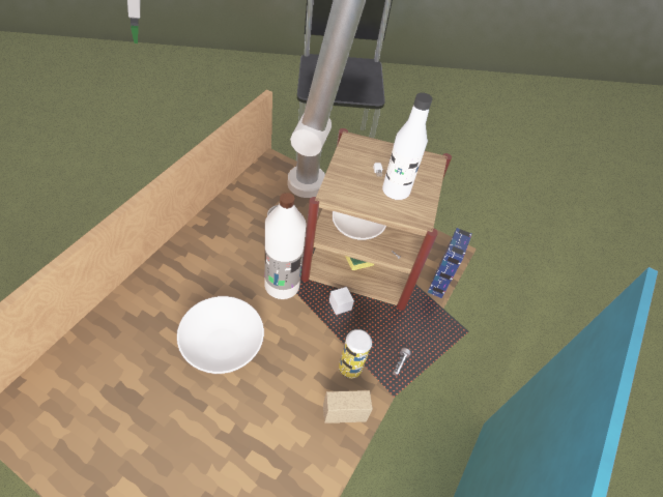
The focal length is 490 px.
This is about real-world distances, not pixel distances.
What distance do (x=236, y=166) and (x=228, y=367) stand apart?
0.614m

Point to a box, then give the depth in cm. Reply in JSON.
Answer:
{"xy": [450, 262], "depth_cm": 115.5}

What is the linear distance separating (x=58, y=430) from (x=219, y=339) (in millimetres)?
368

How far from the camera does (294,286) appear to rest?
1.182m

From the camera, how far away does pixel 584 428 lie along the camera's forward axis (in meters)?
1.013

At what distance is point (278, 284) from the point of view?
3.787 feet

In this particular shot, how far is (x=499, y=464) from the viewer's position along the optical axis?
1.451m

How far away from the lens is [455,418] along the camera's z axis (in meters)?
1.976

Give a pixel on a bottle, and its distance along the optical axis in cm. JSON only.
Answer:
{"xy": [284, 249], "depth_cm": 104.8}

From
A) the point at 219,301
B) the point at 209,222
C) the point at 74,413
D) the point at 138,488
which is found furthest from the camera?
the point at 209,222

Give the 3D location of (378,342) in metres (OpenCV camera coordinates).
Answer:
(0.109, 0.220, 1.162)

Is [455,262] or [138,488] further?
[455,262]

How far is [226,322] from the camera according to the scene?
1138 millimetres

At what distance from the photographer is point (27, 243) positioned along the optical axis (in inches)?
88.47

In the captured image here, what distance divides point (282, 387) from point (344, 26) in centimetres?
78.2

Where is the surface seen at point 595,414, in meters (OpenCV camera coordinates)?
(0.512, 0.325, 1.001)

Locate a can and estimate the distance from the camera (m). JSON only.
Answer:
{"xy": [354, 353], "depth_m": 1.001}

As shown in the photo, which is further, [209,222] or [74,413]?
[209,222]

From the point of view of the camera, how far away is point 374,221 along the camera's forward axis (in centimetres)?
102.7

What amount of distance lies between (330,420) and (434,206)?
0.497 m
